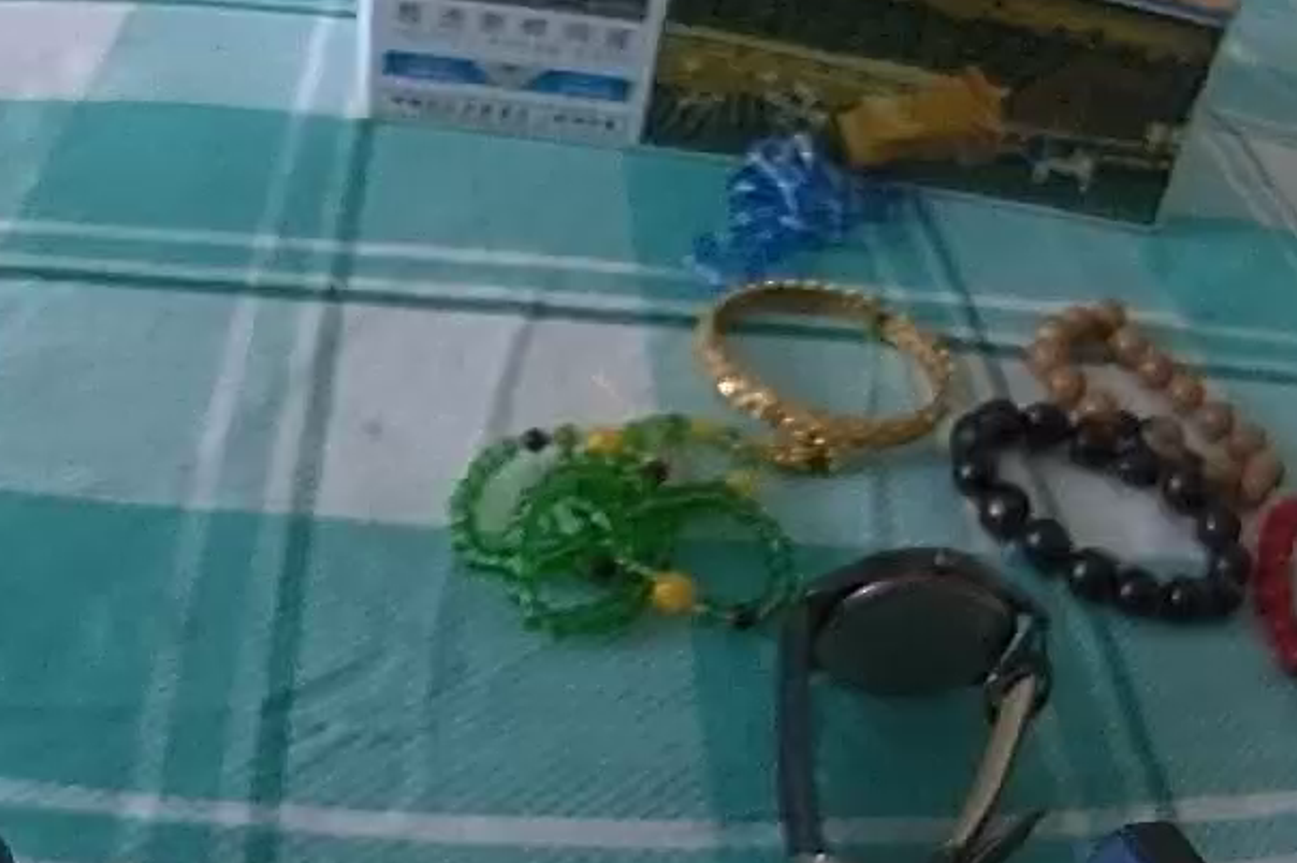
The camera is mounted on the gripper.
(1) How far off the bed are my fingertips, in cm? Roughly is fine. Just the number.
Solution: 8
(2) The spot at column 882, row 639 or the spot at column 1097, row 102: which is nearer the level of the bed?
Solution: spot at column 882, row 639
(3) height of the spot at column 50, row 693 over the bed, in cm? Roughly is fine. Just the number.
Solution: 0
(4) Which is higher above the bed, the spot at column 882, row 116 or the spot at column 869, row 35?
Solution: spot at column 869, row 35
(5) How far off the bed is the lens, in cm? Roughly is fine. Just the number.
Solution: 19
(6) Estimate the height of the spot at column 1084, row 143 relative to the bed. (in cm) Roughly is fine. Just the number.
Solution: 3
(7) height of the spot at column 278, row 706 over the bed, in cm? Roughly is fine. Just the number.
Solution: 0
